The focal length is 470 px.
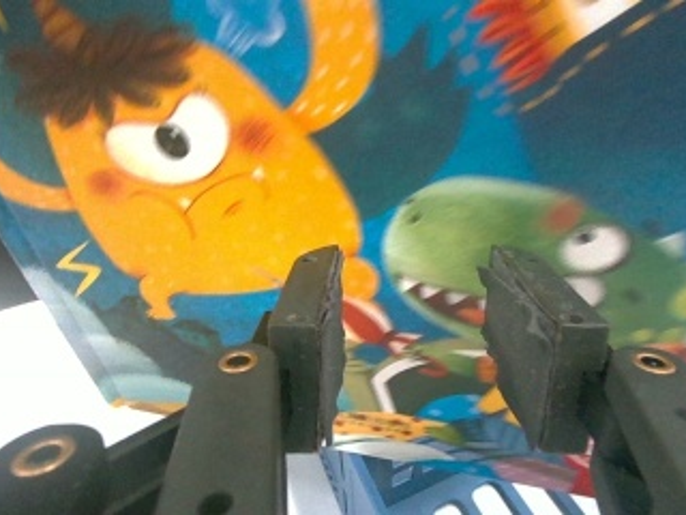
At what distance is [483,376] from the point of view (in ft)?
0.439

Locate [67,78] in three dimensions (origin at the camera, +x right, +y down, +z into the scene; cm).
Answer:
(-6.1, -4.0, 10.8)

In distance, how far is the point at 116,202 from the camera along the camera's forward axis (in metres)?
0.127

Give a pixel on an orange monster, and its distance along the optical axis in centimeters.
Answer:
[198, 170], 11.2 centimeters

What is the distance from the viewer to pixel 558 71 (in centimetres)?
7.7

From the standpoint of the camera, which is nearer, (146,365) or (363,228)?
(363,228)

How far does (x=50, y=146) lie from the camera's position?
12.2 cm

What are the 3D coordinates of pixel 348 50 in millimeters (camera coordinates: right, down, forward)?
(1, -38, 85)

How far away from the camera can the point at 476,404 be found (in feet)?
0.470

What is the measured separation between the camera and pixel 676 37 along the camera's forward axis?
7.0cm

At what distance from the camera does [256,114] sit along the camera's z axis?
0.099m

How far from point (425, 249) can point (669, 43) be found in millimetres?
60

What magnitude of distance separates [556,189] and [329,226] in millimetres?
51

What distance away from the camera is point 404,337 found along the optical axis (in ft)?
0.429

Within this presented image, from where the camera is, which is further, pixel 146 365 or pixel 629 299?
pixel 146 365

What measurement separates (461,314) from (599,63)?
0.216 feet

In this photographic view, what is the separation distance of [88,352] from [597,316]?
176 millimetres

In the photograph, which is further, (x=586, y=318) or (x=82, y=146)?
(x=82, y=146)
